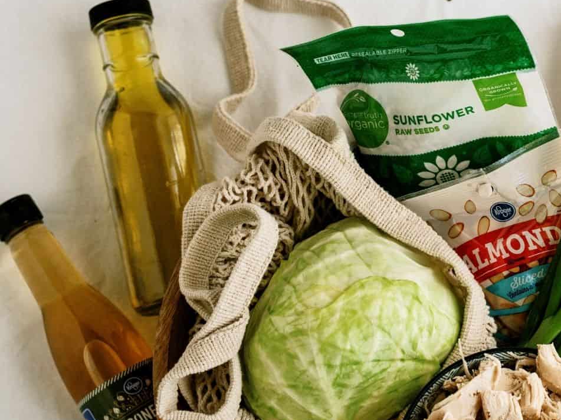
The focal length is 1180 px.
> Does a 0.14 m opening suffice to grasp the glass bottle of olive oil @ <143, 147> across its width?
Yes
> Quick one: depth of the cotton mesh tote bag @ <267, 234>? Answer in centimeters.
68.2 cm
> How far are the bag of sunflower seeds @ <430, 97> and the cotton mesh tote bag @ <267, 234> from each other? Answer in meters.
0.138 m
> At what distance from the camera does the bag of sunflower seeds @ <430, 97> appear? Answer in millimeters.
728 mm
